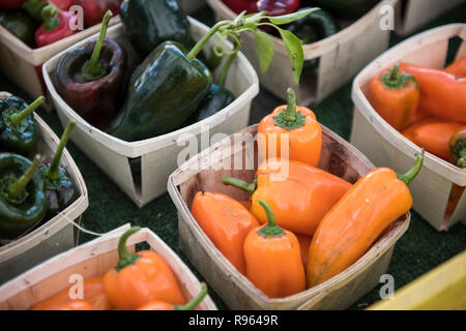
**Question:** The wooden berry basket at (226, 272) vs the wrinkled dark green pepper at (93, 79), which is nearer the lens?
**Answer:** I'd say the wooden berry basket.

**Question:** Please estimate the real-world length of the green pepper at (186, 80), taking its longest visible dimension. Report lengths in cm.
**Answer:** Around 17.2 cm, longest side.

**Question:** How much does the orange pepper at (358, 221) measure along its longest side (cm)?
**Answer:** I'd say 11.0 cm.

